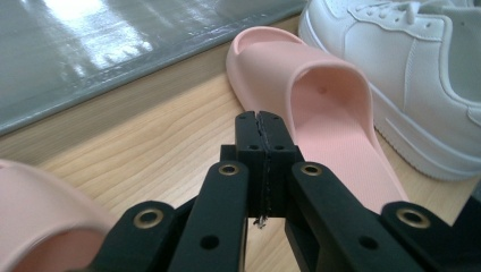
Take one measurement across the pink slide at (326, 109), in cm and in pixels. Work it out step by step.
Actual size ≈ 18.9 cm
Edges: (237, 36), (389, 162)
Size in the image = √((389 − 237)² + (162 − 36)²) = 197 px
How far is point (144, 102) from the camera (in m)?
0.246
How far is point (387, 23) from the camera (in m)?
0.236
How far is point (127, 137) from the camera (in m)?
0.221
